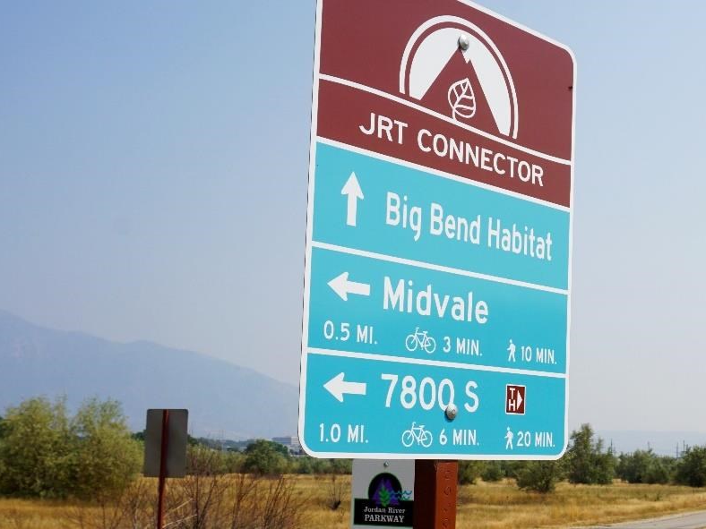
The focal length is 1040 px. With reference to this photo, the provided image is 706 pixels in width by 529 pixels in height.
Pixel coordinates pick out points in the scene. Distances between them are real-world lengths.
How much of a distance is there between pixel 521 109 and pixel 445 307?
3.52 feet

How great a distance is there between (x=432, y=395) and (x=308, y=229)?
0.87m

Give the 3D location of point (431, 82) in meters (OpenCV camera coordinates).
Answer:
(0.29, -0.68, 3.90)

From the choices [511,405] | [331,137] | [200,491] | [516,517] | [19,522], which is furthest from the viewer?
[516,517]

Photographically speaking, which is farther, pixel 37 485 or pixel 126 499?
pixel 37 485

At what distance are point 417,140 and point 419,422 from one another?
40.5 inches

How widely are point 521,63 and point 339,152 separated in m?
1.36

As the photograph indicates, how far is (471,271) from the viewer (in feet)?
13.1

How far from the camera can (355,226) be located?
348 centimetres

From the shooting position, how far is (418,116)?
3829mm

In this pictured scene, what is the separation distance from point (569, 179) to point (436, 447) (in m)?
1.51

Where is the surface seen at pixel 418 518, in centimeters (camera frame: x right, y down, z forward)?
(25, 95, 390)

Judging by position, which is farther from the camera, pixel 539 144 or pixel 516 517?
pixel 516 517

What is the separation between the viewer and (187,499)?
17.2 meters

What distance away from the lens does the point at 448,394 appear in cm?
388

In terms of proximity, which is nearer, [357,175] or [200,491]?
[357,175]

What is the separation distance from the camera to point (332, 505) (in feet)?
153

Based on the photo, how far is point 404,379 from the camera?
3664 mm

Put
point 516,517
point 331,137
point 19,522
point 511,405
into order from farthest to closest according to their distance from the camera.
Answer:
point 516,517, point 19,522, point 511,405, point 331,137

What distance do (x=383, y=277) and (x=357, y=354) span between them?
0.97 feet

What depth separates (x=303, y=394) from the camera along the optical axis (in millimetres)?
3266

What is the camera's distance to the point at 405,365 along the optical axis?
3.67 meters

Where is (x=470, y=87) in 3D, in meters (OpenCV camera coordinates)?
(0.47, -0.70, 4.12)
